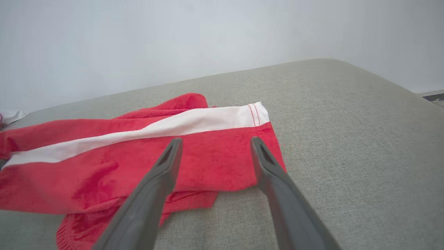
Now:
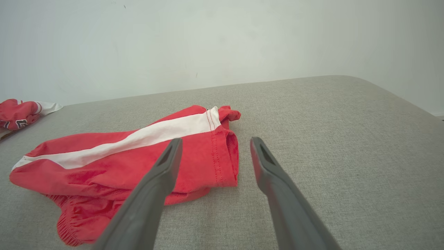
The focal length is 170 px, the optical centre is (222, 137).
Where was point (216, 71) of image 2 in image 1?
[193, 62]
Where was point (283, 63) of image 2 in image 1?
[262, 50]
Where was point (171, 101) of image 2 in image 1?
[143, 98]
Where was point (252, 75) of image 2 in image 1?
[232, 64]
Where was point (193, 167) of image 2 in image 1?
hidden
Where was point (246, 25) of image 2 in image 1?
[220, 10]
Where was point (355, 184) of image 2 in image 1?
[341, 174]
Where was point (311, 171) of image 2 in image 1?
[294, 164]
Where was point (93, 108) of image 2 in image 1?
[58, 112]
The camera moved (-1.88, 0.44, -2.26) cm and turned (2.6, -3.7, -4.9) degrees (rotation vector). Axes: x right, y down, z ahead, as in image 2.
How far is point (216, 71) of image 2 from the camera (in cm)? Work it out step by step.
Match in image 1: (193, 62)
Lens distortion: small
Without the rotation = (193, 62) rotated by (-2.6, 3.7, 4.9) degrees = (211, 70)
Disparity in x = 211 - 216 = -5 px, too small to triangulate
Estimated depth ≈ 62.9 cm
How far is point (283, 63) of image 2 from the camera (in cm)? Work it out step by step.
Match in image 1: (262, 50)
Lens distortion: small
Without the rotation = (262, 50) rotated by (-2.6, 3.7, 4.9) degrees = (280, 62)
Disparity in x = 280 - 283 = -3 px, too small to triangulate
Estimated depth ≈ 60.0 cm
